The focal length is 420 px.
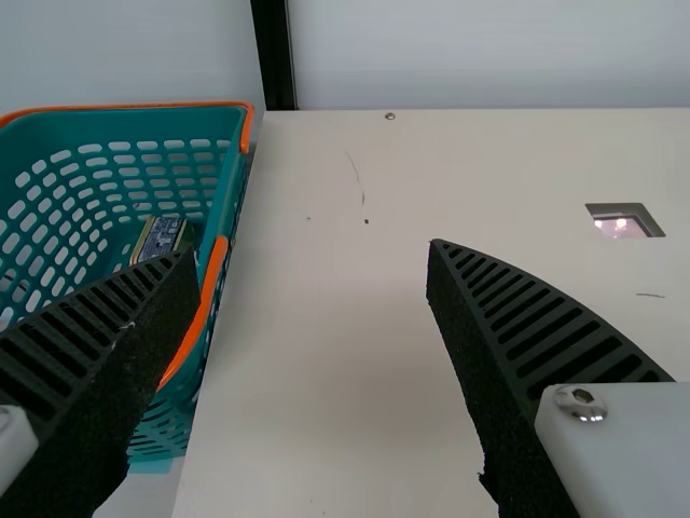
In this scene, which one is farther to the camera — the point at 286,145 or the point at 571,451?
the point at 286,145

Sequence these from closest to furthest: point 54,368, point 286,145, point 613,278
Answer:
point 54,368 → point 613,278 → point 286,145

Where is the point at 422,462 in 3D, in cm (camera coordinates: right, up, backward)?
(5.1, -13.9, -27.6)

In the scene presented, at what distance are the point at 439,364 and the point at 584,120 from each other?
0.437 metres

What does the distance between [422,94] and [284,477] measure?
21.64 inches

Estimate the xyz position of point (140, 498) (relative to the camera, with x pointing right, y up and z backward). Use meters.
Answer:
(-0.182, -0.219, -0.370)

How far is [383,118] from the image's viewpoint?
576 mm

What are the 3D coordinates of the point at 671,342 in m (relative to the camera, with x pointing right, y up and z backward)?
(0.262, -0.073, -0.334)

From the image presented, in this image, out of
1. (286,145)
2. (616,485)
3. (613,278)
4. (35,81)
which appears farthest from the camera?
(35,81)

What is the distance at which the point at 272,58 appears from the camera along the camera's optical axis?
1.823ft

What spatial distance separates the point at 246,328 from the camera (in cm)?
34.8

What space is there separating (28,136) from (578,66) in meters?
0.719

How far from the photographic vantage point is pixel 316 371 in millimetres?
321

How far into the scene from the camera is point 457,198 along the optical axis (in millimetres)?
459

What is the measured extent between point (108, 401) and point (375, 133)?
50.8cm

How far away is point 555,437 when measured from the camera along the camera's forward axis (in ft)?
0.214

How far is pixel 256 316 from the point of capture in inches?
14.04

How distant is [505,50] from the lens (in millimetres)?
586

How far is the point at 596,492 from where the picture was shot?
2.22 inches

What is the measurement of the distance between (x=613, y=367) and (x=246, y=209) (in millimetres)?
407

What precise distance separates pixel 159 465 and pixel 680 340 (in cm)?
46.4

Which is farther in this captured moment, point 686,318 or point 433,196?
point 433,196

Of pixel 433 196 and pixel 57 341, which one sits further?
pixel 433 196
